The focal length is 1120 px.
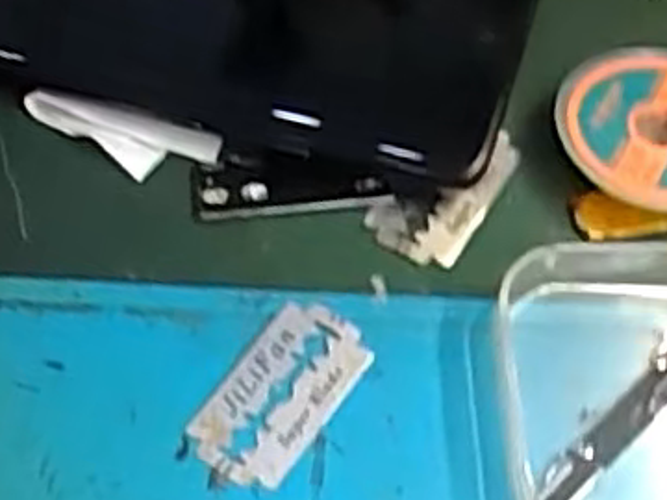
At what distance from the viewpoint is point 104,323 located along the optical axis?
0.774ft

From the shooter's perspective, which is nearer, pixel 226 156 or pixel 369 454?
pixel 369 454

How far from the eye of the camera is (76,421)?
0.735 ft

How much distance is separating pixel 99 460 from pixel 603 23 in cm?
17.7

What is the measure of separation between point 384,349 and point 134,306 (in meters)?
0.054

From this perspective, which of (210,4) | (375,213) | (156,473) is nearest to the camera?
(156,473)

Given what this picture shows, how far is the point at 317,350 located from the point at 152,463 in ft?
0.137

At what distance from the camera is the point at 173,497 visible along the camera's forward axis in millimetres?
216

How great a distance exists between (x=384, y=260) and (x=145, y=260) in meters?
0.053

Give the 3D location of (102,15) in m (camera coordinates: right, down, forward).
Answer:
(-0.068, -0.069, 0.326)

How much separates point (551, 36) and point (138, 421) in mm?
161

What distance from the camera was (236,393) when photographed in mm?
228

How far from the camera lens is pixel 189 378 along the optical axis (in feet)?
0.754

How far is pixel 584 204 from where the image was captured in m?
0.259

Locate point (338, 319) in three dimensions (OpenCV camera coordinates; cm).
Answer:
(0.1, 1.5, 23.8)

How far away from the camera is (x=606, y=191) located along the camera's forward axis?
256mm

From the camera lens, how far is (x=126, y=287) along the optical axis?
23.8 centimetres

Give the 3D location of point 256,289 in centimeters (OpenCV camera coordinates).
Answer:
(-1.7, 0.9, 24.0)

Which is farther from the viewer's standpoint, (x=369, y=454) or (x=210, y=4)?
(x=210, y=4)

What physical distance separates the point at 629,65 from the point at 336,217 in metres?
0.077

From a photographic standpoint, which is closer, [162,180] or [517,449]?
[517,449]

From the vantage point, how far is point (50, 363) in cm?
22.9

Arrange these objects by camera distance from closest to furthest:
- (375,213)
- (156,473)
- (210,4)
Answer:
1. (156,473)
2. (375,213)
3. (210,4)
